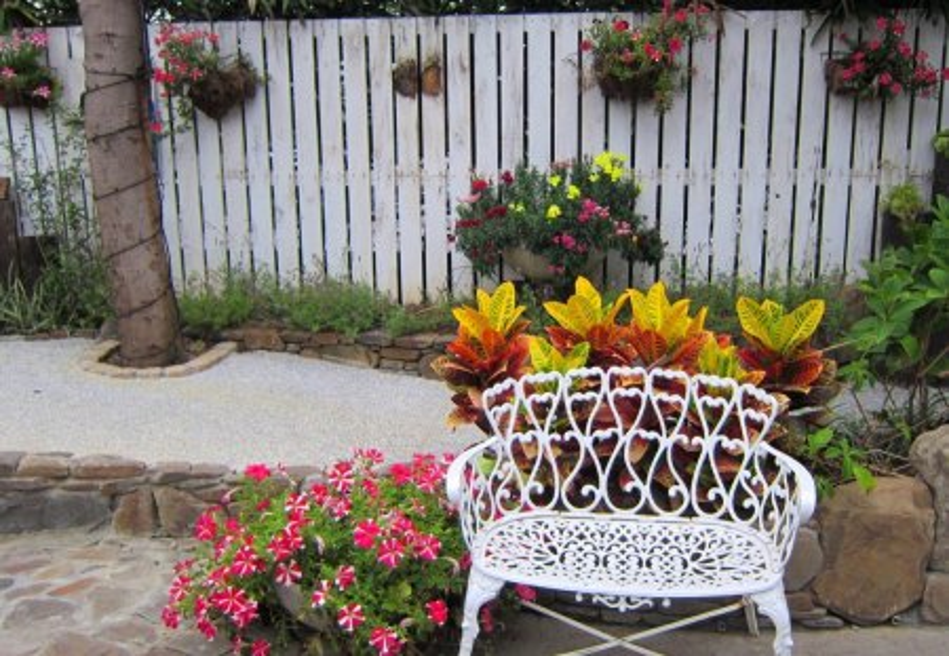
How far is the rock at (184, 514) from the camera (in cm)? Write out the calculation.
Opposite edges: (155, 506), (208, 506)
True size ≈ 20.5 cm
Size in the image = 208 - 155 = 53 px
Focal length ≈ 1000 px
Depth = focal length × true size / size in the image = 1000 × 20.5 / 53 = 386.8 cm
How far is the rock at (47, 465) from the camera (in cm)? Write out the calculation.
Opposite edges: (18, 465), (70, 466)
True size ≈ 20.1 cm
Size in the image = √((70 - 18)² + (466 - 465)²) = 52 px
Depth = focal length × true size / size in the image = 1000 × 20.1 / 52 = 386.5 cm
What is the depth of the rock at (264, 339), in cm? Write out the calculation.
Opposite edges: (243, 339), (284, 342)
True size ≈ 23.1 cm
Size in the image = √((284 - 243)² + (342 - 339)²) = 41 px
Depth = focal length × true size / size in the image = 1000 × 23.1 / 41 = 563.4 cm
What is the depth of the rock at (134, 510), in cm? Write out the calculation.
Opposite edges: (143, 485), (143, 535)
True size ≈ 19.5 cm
Size in the image = 535 - 485 = 50 px
Depth = focal length × true size / size in the image = 1000 × 19.5 / 50 = 390.0 cm
